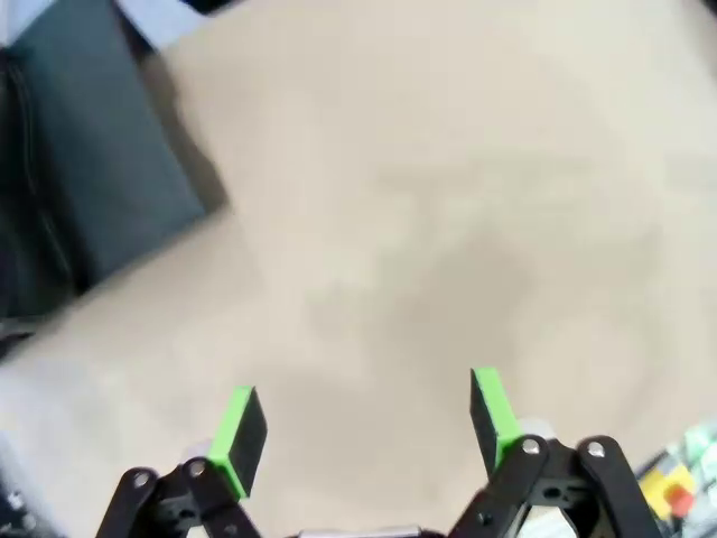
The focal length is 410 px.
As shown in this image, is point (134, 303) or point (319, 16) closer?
point (319, 16)

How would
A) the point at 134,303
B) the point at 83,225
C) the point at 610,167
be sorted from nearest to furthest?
the point at 83,225 → the point at 610,167 → the point at 134,303

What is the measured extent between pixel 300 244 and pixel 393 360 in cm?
12.3

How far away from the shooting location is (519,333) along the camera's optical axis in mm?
322

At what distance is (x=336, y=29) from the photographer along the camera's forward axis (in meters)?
0.314

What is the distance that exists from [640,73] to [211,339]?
477mm

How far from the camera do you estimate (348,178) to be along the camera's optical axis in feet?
1.063

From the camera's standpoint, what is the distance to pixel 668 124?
0.949 ft

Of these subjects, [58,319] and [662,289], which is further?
[58,319]

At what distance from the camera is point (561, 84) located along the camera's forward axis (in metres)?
0.299

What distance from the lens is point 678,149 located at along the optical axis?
0.290m

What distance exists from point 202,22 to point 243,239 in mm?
224

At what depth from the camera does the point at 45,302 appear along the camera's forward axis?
0.771 ft

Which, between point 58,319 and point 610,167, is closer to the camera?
point 610,167

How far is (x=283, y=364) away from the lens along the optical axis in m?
0.342

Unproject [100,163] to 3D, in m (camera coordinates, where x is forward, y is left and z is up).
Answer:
(0.260, 0.200, 0.086)

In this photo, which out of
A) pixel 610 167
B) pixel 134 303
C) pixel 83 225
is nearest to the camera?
pixel 83 225

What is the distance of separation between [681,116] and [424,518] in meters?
0.473

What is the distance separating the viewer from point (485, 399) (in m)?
0.116

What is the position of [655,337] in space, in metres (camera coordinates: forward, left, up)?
(0.310, -0.280, -0.060)

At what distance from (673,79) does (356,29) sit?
0.318 meters

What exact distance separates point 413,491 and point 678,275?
1.071 feet

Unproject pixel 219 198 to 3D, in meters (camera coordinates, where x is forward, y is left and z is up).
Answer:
(0.335, 0.122, 0.066)
